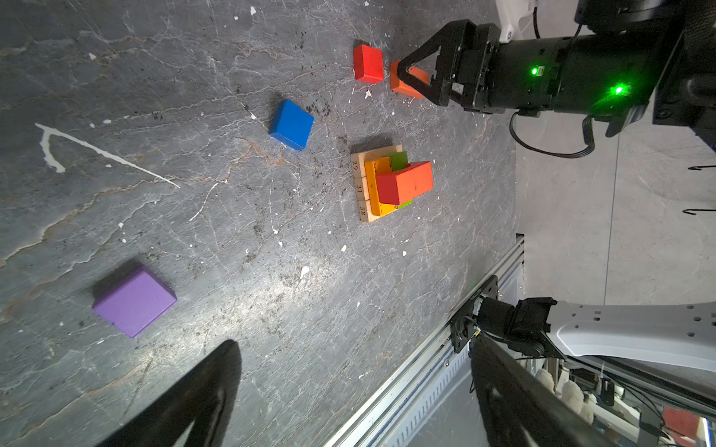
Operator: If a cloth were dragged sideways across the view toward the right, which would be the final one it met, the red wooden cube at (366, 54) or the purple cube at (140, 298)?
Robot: The red wooden cube
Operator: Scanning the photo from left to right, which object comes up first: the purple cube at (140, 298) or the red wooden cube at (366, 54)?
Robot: The purple cube
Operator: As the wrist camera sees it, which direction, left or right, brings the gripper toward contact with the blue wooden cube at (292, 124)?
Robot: Left
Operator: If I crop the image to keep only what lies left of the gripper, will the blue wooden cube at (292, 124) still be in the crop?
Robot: Yes
